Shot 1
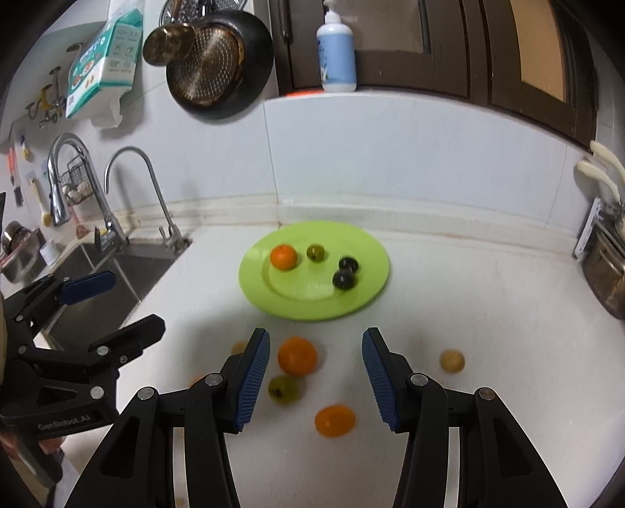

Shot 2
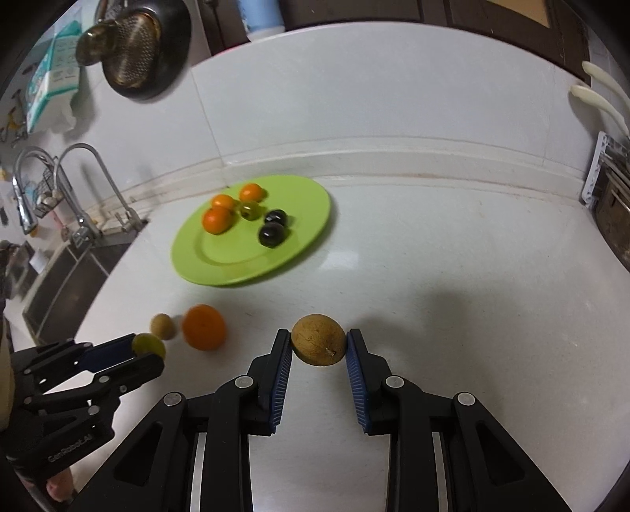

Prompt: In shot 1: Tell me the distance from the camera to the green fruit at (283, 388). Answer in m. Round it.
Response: 0.20 m

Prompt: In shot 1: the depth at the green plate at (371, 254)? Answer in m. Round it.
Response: 0.35 m

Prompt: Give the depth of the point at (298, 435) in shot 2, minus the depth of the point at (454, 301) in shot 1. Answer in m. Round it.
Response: -0.15 m

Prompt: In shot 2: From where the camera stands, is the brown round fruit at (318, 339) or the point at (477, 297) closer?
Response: the brown round fruit at (318, 339)

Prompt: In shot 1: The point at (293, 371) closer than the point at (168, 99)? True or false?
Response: true

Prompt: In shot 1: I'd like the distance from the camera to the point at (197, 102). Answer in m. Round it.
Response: 0.31 m

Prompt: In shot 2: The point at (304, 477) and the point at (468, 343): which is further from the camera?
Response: the point at (468, 343)

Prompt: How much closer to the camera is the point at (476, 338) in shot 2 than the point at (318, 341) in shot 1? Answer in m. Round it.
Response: 0.10 m

